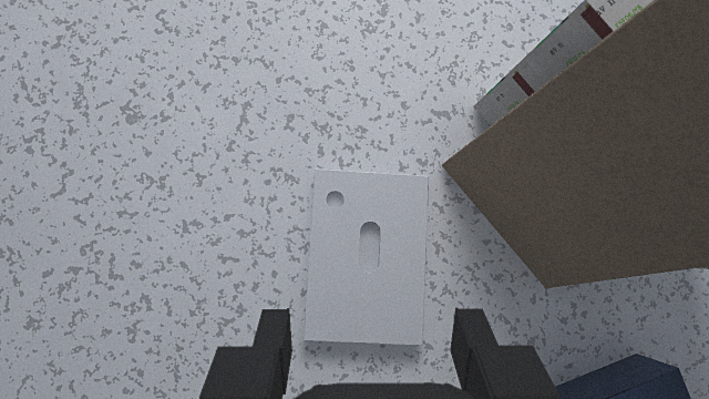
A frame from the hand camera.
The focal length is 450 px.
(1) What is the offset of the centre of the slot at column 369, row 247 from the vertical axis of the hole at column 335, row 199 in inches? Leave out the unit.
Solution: 1.2
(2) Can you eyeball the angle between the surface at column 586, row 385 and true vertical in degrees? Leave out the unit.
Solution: 0
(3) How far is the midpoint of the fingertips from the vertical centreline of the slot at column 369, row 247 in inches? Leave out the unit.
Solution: 1.3
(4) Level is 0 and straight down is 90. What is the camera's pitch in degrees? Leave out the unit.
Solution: 83
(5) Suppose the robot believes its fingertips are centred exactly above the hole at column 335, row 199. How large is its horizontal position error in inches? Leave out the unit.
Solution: 2.3
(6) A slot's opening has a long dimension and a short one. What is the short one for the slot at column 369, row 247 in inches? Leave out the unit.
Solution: 0.4
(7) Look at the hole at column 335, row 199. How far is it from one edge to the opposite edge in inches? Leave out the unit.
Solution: 0.4
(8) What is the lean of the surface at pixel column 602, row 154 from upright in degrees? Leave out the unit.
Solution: 16
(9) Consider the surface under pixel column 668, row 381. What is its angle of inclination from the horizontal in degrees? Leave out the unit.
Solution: 0
